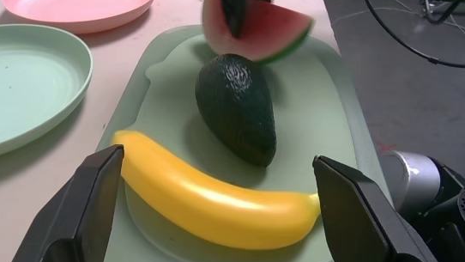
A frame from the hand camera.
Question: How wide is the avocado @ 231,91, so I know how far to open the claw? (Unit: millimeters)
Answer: 53 millimeters or so.

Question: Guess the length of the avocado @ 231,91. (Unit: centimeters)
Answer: 8.3 centimeters, roughly.

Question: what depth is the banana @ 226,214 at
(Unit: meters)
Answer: I'd estimate 0.196 meters.

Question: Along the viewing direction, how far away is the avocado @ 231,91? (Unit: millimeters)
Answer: Its depth is about 243 millimeters.

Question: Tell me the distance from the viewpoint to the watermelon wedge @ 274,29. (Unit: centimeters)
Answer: The camera is 30.2 centimeters from the watermelon wedge @ 274,29.

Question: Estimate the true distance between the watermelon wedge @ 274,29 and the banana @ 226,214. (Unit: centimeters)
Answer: ~18.7 centimeters

